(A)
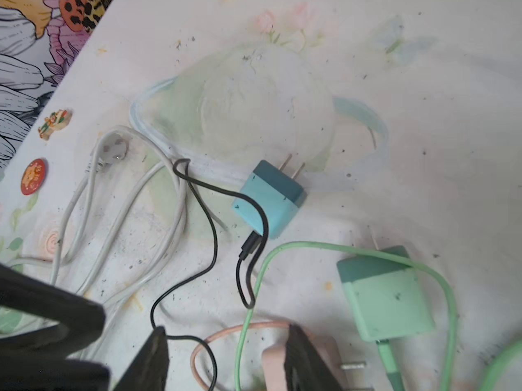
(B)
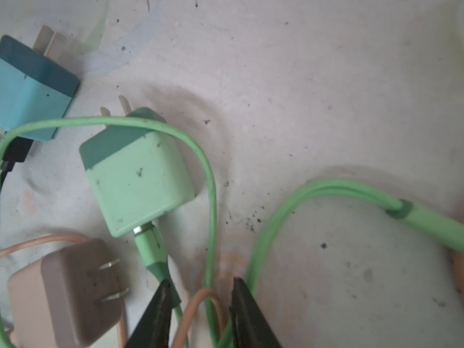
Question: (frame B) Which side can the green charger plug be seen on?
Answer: left

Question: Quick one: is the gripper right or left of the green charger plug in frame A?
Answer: left

